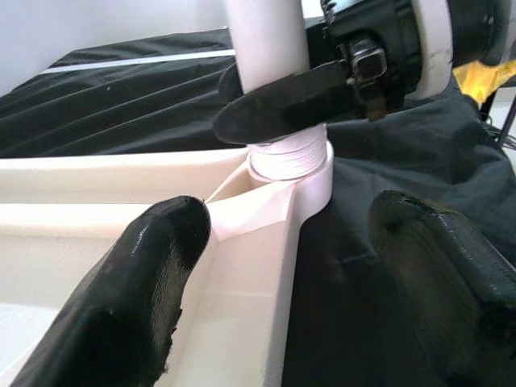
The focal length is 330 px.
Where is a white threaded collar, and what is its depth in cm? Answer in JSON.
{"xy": [289, 156], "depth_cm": 21.0}
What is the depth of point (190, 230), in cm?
8.6
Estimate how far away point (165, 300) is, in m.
0.067
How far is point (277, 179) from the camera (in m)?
0.221
